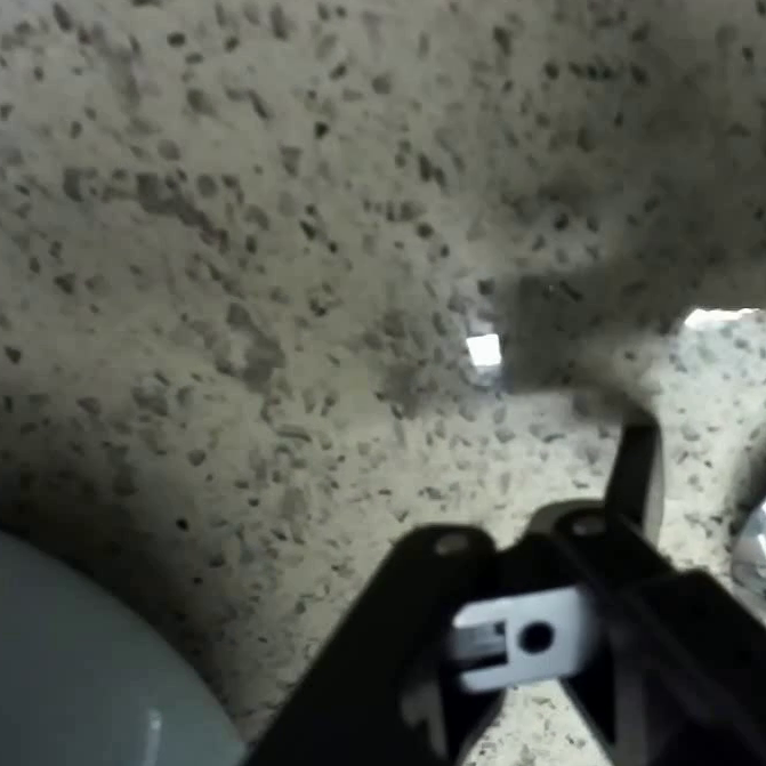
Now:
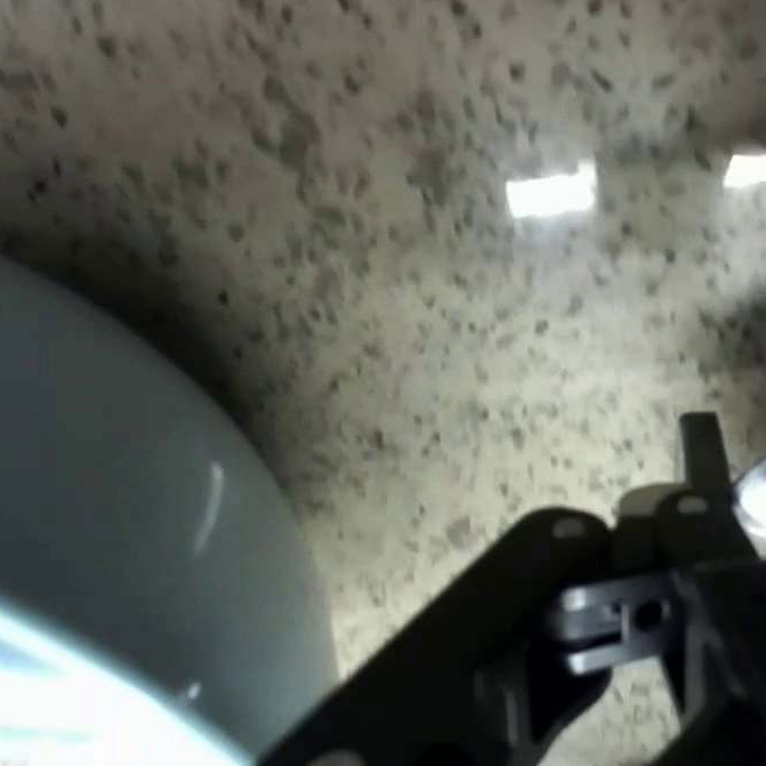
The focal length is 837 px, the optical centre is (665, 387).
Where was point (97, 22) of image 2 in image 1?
[56, 261]
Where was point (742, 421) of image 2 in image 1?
hidden
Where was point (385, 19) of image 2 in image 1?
[351, 245]
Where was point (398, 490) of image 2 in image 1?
hidden
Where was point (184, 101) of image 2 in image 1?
[145, 332]
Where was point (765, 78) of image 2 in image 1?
[735, 282]
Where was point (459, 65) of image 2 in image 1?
[427, 284]
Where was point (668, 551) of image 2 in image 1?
on the gripper
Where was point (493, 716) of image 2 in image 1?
on the gripper
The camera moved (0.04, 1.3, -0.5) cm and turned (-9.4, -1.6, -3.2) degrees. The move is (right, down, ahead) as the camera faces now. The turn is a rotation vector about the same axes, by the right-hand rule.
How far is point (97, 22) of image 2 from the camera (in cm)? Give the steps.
Same point in image 1: (56, 261)
Lens distortion: small
Corrected for the turn = (56, 261) rotated by (9.4, 1.6, 3.2) degrees = (78, 85)
Shift in y = 85 - 22 = 63 px
Pixels from centre = 85 - 387 = -302 px
Depth = (focal length * move down - pixels from centre * move ahead) / shift = (837 * 1.3 - (-302) * (-0.5)) / 63 = (1088.1 - 151) / 63 = 937.1 / 63 = 14.9 cm
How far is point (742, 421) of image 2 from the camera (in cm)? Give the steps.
Same point in image 1: hidden, so can't triangulate
Depth by eye ≈ 19.8 cm
